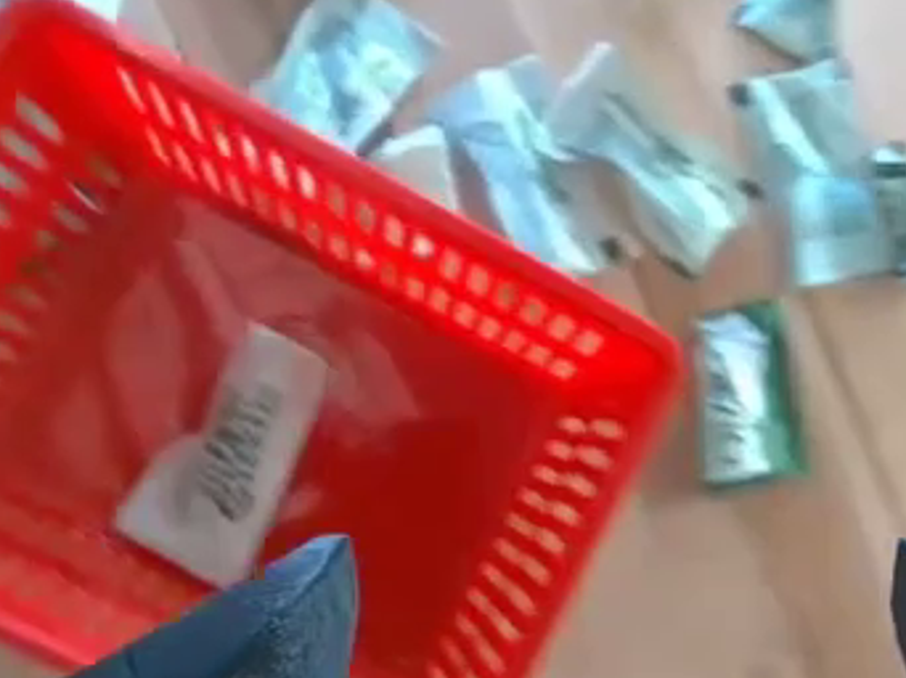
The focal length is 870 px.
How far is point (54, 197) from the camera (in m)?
0.20
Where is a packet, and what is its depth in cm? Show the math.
Pixel: (361, 51)
Endpoints: (294, 28), (397, 99)
Size in pixels = √((397 − 294)² + (99 − 28)²) = 125 px
Physical size ≈ 3.2 cm
Depth = focal length × physical size ÷ size in pixels = 870 × 3.2 ÷ 125 = 22.3 cm
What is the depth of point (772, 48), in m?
0.25
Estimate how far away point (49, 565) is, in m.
0.19
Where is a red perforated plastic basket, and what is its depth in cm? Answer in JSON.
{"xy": [112, 218], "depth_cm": 21.5}
